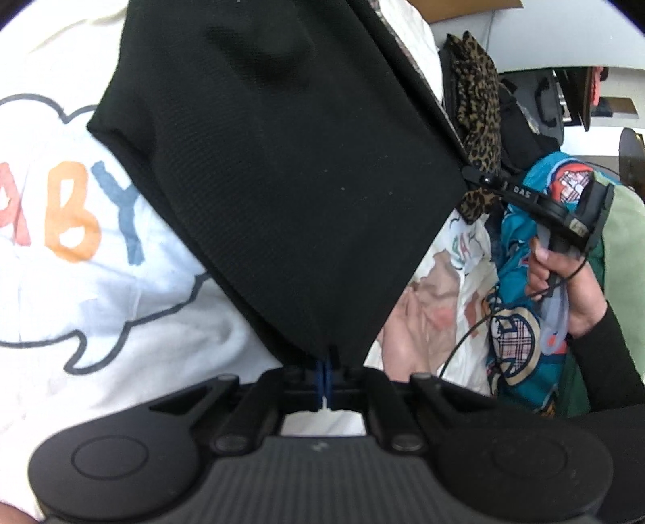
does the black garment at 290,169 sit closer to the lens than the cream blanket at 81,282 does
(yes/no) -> no
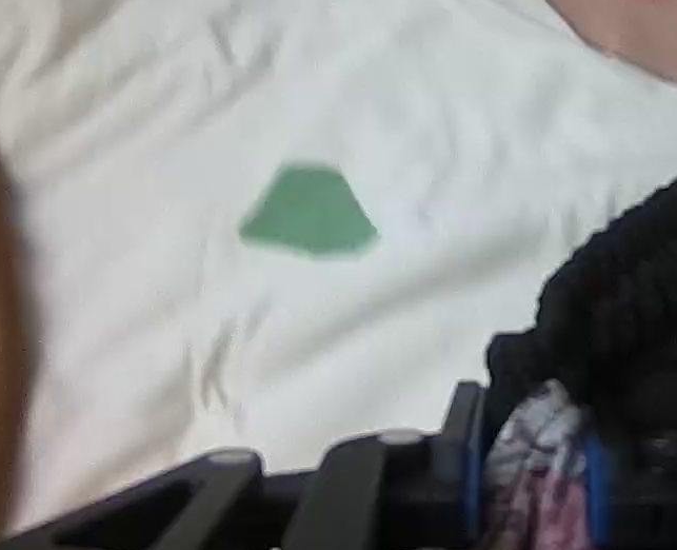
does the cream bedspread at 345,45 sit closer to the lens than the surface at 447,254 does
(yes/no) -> no
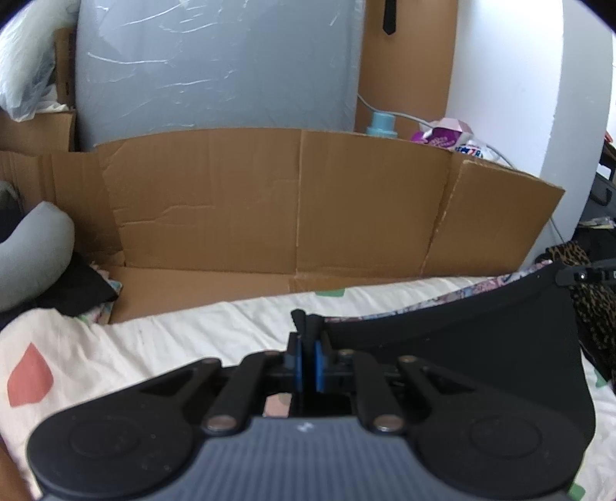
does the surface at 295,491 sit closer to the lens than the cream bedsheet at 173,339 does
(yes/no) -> yes
